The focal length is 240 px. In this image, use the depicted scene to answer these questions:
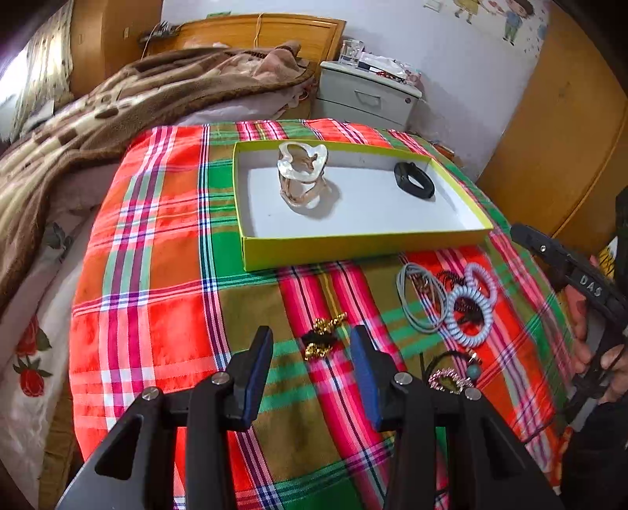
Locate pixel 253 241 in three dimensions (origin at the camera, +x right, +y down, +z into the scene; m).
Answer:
(-0.035, -0.018, 0.146)

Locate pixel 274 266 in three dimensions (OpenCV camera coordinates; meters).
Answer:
(-0.026, -0.002, 0.173)

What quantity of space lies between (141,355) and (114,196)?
186mm

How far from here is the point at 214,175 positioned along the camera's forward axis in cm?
23.4

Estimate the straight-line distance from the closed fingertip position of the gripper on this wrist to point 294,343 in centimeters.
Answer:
2.3

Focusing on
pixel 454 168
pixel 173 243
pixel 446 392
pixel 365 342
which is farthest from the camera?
pixel 454 168

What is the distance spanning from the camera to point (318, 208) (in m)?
0.225

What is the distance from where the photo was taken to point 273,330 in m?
0.149

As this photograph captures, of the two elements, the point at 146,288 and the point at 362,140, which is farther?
the point at 362,140

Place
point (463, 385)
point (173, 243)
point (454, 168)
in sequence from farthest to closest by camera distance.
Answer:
point (454, 168)
point (173, 243)
point (463, 385)

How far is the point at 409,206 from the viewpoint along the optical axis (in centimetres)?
25.9

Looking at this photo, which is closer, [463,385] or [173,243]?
[463,385]

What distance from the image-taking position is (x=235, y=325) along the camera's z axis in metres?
0.145

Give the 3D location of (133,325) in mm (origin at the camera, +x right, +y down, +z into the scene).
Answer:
(-119, 37, 127)

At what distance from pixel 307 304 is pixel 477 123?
150.6 cm

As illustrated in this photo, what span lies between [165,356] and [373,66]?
3.895 ft

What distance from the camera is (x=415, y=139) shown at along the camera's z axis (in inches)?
17.09

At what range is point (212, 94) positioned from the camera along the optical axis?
1.405 ft

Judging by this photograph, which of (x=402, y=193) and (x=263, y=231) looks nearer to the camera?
(x=263, y=231)

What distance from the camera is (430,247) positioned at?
0.705 feet

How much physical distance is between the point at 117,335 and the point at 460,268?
0.308 meters

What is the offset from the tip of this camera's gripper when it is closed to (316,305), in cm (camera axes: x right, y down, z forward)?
(0.4, -1.0, 3.5)

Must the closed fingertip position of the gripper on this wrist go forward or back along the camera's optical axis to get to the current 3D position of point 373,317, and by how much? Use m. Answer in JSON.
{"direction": "forward", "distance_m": 0.039}

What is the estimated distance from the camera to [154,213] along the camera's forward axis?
18.6 centimetres

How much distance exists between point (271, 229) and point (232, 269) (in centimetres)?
5.0

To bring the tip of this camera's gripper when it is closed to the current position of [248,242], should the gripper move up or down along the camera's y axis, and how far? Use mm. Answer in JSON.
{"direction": "up", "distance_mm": 52}

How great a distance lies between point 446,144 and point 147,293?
1520mm
